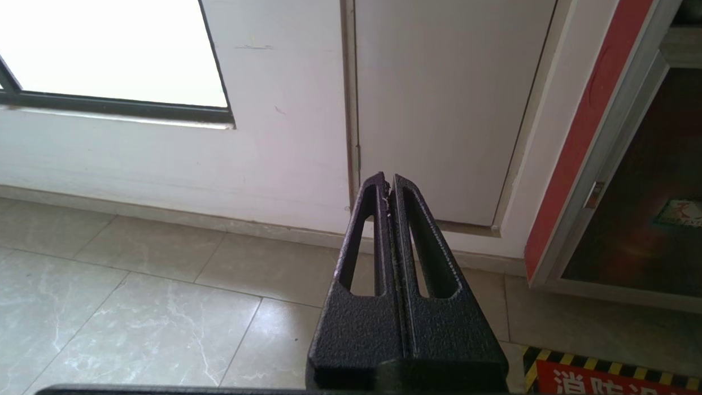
The point at (126, 278) or the point at (286, 134), farther from camera? Answer: The point at (126, 278)
For the point at (146, 257) and the point at (26, 363), which is farther from the camera? Answer: The point at (146, 257)
camera to the point at (608, 39) distance pls Answer: 2.8 feet
